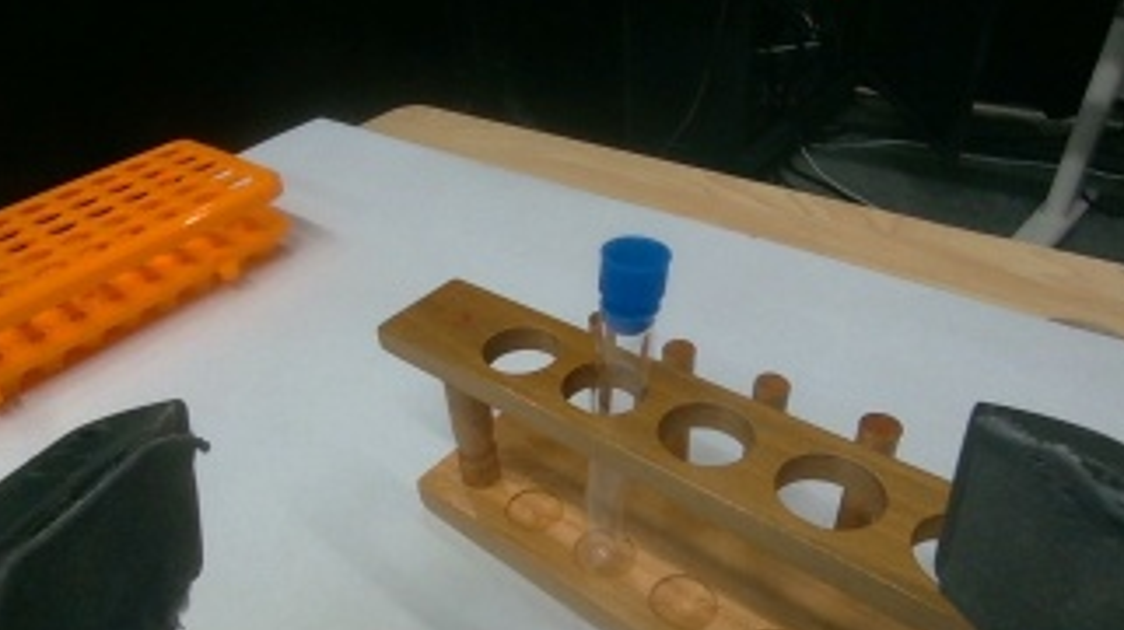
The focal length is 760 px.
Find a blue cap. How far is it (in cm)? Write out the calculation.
Location: (635, 257)
Opposite edges: (623, 332), (639, 239)
Apparent size = √((639 − 623)² + (332 − 239)²) = 94 px
Actual size ≈ 2.2 cm
Distance from the camera = focal length × actual size ÷ apparent size = 760 × 2.2 ÷ 94 = 17.8 cm
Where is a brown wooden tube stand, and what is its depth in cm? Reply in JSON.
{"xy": [775, 603], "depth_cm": 22.3}
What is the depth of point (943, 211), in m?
1.601
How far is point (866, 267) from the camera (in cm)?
41.0
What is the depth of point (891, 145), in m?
1.857
